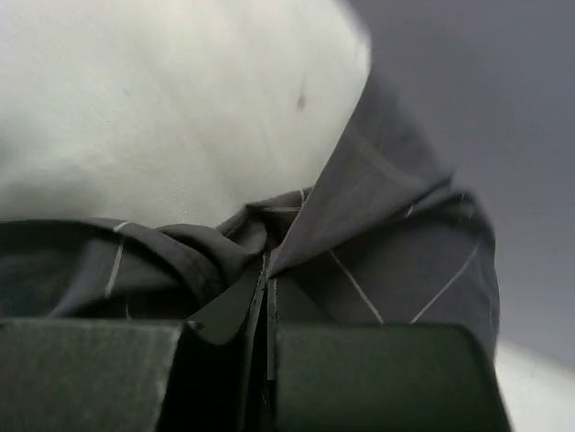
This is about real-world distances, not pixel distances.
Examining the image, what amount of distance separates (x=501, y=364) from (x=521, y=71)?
0.443 m

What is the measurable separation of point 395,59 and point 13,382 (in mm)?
441

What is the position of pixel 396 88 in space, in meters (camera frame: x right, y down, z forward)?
(0.128, -0.149, 0.421)

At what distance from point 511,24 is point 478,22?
2.8 cm

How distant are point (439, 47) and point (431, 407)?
0.412 m

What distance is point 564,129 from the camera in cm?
34.0

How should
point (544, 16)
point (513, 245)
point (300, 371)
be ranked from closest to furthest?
1. point (300, 371)
2. point (544, 16)
3. point (513, 245)

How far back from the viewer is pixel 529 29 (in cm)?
31.2

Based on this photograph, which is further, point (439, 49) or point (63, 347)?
point (439, 49)

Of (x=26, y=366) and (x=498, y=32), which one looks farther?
(x=498, y=32)

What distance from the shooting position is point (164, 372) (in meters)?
0.031

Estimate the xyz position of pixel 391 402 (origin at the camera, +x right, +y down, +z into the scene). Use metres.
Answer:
(0.009, 0.015, 0.029)

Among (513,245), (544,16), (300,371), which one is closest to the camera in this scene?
(300,371)

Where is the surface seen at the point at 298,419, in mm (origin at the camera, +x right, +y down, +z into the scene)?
(1, 16, 29)

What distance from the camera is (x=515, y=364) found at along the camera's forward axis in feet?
1.793

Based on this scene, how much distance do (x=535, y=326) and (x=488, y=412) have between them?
1.998 ft

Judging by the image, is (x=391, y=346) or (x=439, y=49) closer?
(x=391, y=346)

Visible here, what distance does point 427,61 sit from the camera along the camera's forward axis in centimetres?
38.3

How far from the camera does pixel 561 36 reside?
0.301 m

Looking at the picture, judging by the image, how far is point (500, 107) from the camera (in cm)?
36.4

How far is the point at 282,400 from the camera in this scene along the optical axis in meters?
0.030

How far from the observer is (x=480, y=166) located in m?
0.416
